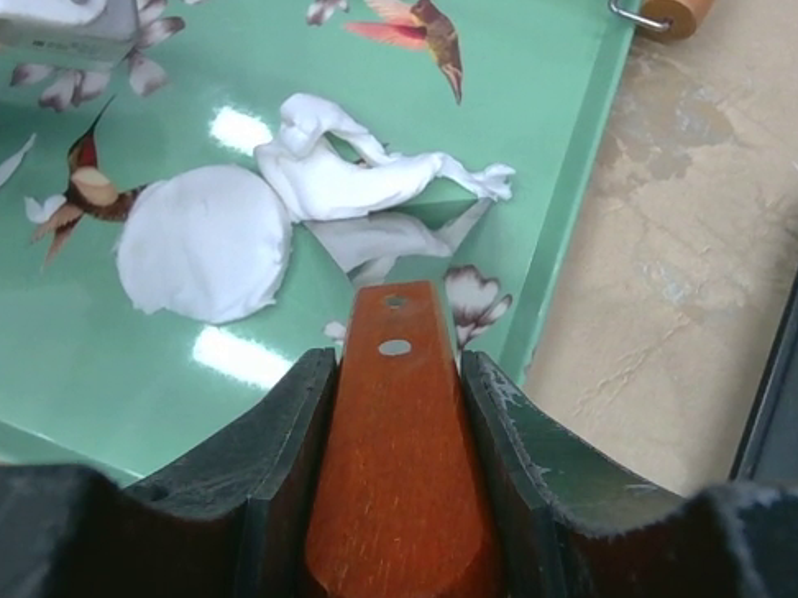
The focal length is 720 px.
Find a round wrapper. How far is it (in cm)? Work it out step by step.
Position in the image: (202, 247)
Endpoints: (125, 228), (287, 255)
Apparent size = √((287 - 125)² + (255 - 228)²) = 164 px
True size ≈ 7.4 cm
Distance from the camera = focal length × true size / apparent size = 720 × 7.4 / 164 = 32.5 cm
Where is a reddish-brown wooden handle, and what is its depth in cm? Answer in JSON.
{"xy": [401, 552], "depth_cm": 8.4}
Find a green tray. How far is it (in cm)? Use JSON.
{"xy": [5, 350], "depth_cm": 29.9}
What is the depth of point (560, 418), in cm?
28.5
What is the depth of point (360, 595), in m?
0.078
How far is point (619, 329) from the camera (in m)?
0.295
